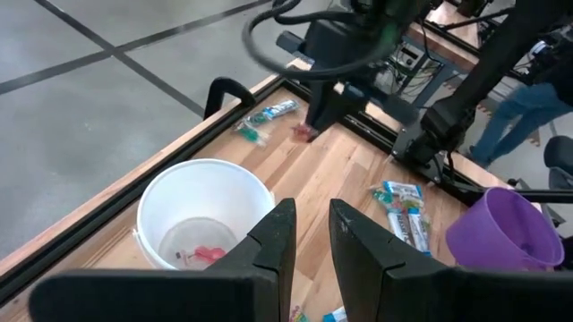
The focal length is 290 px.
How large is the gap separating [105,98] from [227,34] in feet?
4.279

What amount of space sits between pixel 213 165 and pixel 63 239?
7.84 inches

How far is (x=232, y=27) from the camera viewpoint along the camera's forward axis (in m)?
2.677

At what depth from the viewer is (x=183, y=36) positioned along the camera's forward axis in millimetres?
2338

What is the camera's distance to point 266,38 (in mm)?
2759

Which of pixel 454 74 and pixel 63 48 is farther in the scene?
pixel 63 48

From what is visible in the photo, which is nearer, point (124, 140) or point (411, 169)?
point (411, 169)

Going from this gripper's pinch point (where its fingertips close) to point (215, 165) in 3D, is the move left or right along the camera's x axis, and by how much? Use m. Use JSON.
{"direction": "left", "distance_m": 0.100}

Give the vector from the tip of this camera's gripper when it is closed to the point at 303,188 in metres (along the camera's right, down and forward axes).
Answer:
(0.019, 0.027, 0.427)

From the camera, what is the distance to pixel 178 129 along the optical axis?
1.690 metres

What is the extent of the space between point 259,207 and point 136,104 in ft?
5.421

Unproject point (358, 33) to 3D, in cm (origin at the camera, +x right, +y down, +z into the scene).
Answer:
(6.5, -12.1, 26.8)

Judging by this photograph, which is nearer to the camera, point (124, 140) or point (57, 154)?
point (57, 154)

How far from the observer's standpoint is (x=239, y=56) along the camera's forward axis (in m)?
2.402

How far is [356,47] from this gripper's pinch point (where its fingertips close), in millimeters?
211

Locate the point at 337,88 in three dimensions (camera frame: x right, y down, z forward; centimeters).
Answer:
(5.6, -8.6, 33.2)

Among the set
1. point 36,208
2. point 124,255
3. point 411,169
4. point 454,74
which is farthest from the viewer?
point 454,74

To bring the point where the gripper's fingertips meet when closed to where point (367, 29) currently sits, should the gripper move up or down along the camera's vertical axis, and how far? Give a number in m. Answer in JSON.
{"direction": "up", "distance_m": 0.153}

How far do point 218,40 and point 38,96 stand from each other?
1.377 metres

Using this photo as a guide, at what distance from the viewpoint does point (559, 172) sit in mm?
1728

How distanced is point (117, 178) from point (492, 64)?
4.863ft

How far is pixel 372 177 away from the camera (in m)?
0.616

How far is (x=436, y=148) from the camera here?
628 mm

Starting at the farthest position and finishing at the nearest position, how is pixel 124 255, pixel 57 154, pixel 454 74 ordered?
pixel 454 74 > pixel 57 154 > pixel 124 255

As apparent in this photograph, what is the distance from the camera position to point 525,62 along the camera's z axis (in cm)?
143.6

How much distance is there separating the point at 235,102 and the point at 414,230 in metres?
0.431

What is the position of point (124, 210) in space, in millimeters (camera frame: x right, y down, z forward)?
(-226, 65, 398)
